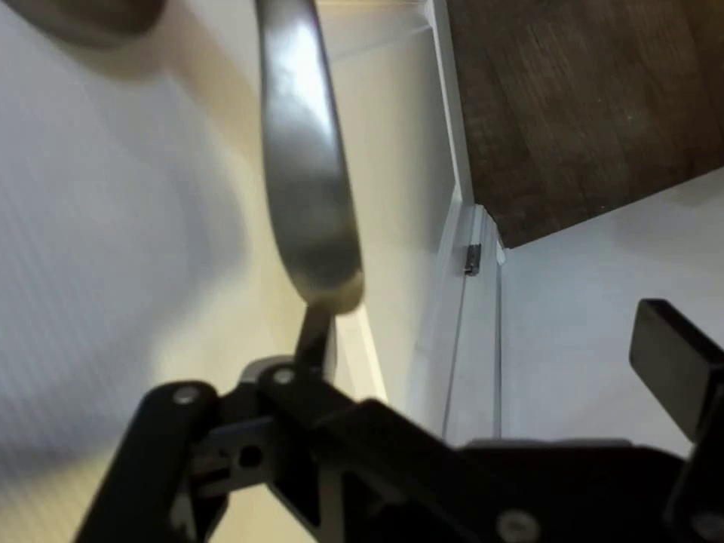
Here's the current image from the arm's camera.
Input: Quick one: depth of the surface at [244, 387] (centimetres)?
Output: 12.1 centimetres
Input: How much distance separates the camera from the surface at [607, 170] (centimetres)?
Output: 99.2 centimetres
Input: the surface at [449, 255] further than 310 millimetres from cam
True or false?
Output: true
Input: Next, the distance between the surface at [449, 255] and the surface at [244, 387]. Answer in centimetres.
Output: 63.5 centimetres
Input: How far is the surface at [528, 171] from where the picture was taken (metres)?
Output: 1.025 metres
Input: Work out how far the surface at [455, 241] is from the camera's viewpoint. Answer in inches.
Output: 31.4 inches
